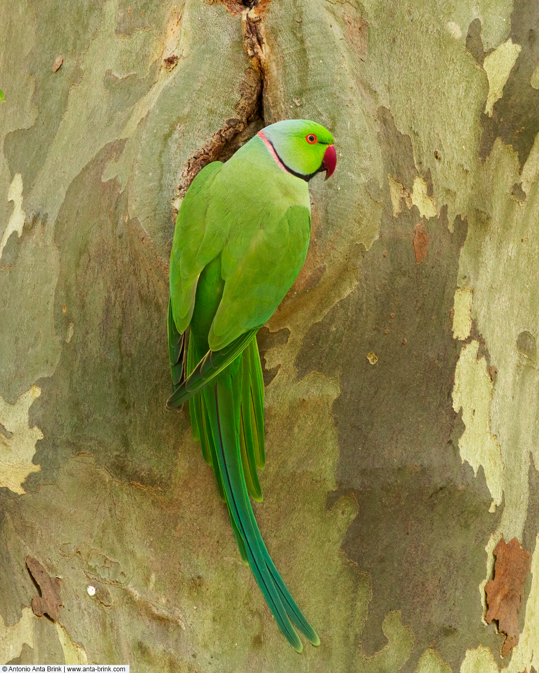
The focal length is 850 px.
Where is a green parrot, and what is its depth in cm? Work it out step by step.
Location: (231, 313)
Opposite edges: (259, 131), (288, 640)
Size in the image = √((288 - 259)² + (640 - 131)²) = 510 px
Actual size ≈ 36.0 cm
Distance = focal length · actual size / size in the image = 850 · 36.0 / 510 = 60.0 cm
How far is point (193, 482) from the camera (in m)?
0.621
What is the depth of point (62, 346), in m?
0.636
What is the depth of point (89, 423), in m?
0.623
